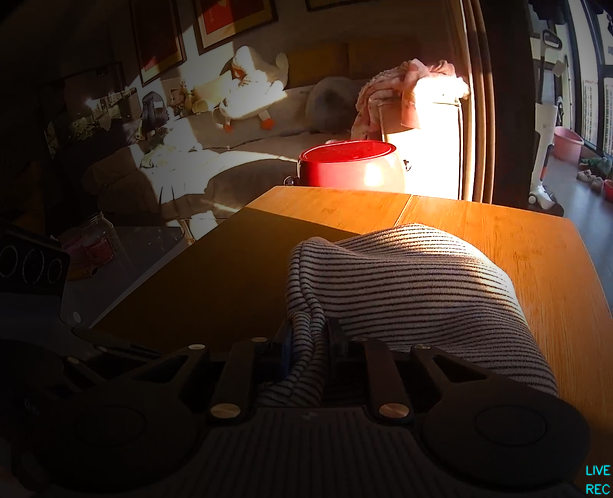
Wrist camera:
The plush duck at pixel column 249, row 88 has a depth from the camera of 58.7 inches.
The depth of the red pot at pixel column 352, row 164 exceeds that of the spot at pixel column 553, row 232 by 9.9 inches.
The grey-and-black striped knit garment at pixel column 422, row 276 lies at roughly 5.4 inches from the camera.
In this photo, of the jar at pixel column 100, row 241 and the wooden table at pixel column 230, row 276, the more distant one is the jar.
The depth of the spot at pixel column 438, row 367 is 2.8 inches.
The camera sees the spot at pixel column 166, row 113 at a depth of 79.8 inches.
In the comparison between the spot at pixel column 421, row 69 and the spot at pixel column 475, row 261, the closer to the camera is the spot at pixel column 475, row 261.
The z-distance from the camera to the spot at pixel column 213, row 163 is 50.1 inches.
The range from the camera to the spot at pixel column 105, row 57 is 72.6 inches.
